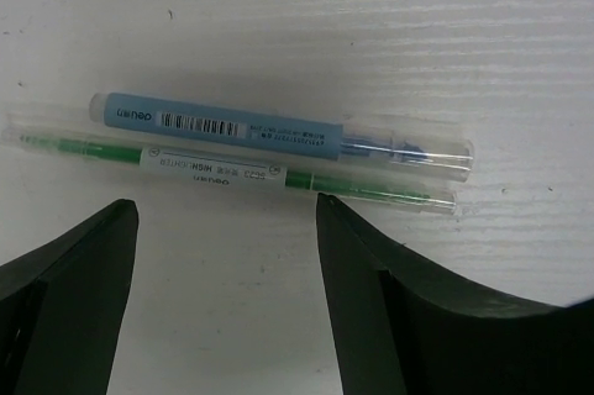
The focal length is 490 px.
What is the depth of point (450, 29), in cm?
14.1
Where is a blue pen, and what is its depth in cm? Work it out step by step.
Location: (442, 158)
Endpoints: (90, 103), (472, 162)
Span in pixels = sqrt((472 - 90)^2 + (162 - 103)^2) = 387 px
Actual span: about 12.7 cm
Distance = focal length * actual span / span in pixels = 490 * 12.7 / 387 = 16.1 cm
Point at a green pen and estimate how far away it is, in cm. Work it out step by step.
Location: (198, 166)
Endpoints: (1, 139), (455, 200)
Span in pixels = sqrt((455 - 1)^2 + (200 - 139)^2) = 458 px
Actual span: about 15.9 cm
Distance = focal length * actual span / span in pixels = 490 * 15.9 / 458 = 17.0 cm
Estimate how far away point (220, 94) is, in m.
0.158
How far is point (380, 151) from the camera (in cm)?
15.1
